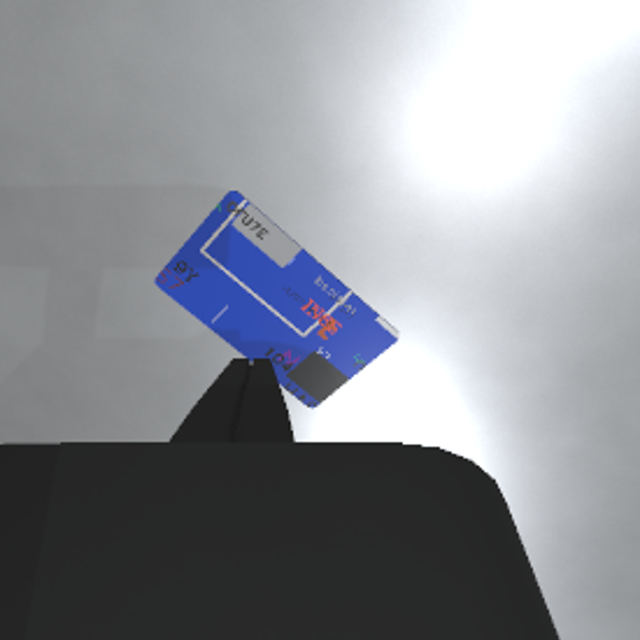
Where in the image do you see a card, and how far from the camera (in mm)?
[275,301], 191 mm

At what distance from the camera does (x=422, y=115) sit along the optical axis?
147mm

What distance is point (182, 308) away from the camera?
0.654 feet

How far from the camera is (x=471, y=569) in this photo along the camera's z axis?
7.4cm

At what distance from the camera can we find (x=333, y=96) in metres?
0.148

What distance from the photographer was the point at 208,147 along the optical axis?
162 mm

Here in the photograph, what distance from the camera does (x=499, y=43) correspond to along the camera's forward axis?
0.134m
